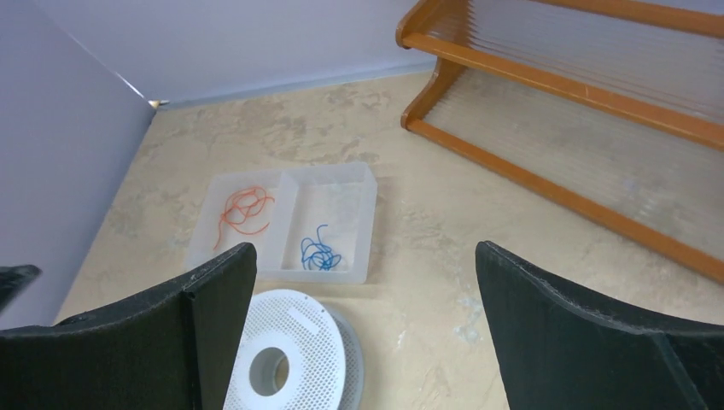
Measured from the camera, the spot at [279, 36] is 69 centimeters away.
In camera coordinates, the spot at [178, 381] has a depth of 9 centimeters.
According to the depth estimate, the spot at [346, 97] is 71 centimeters from the camera.
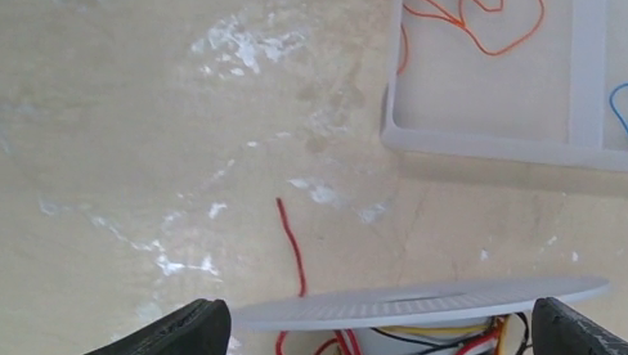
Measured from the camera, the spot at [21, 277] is 39 centimeters away.
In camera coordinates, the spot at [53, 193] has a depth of 40 centimeters.
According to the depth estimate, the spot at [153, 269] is 39 centimeters from the camera.
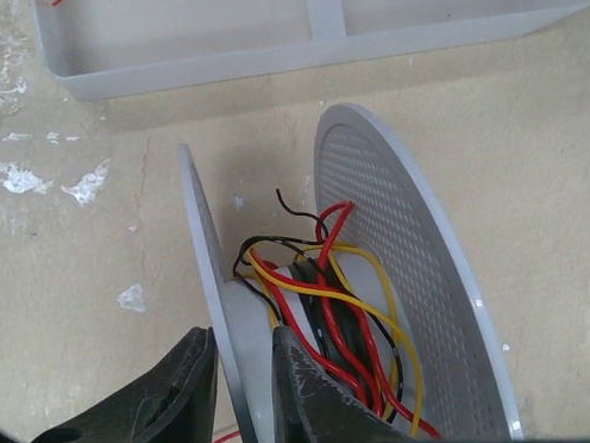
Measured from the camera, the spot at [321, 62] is 30 centimeters away.
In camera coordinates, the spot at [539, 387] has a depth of 37 centimeters.
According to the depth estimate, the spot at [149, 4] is 29 centimeters from the camera.
